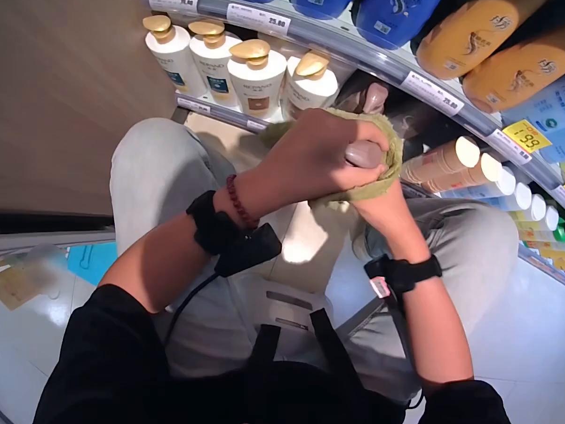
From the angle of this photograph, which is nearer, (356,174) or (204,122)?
(356,174)

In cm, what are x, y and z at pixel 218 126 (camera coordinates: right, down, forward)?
(-18.5, -24.2, 78.4)

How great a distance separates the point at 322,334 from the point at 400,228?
0.787 feet

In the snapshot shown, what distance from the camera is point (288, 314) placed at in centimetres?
55.6

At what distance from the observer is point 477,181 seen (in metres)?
0.441

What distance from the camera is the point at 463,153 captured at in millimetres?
403

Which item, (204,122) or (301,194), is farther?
(204,122)

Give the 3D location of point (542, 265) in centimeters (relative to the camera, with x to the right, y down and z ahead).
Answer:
(85.4, 15.9, 65.5)

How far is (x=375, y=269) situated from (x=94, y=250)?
0.598 m

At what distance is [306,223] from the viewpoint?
79.1 cm

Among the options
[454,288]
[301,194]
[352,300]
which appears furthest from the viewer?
[352,300]

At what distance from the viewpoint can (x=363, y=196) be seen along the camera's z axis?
252mm

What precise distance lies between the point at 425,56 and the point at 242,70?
0.875ft

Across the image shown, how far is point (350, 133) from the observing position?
218mm

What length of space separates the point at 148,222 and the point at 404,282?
11.20 inches

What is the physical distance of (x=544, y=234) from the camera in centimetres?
48.1

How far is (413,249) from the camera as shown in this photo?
0.281 m

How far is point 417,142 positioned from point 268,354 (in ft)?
1.839

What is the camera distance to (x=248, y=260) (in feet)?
0.969

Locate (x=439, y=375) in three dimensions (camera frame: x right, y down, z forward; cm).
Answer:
(17.6, 18.6, 25.5)

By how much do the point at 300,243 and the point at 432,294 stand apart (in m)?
0.523

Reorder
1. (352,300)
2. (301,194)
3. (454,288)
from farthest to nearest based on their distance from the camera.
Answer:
(352,300), (454,288), (301,194)
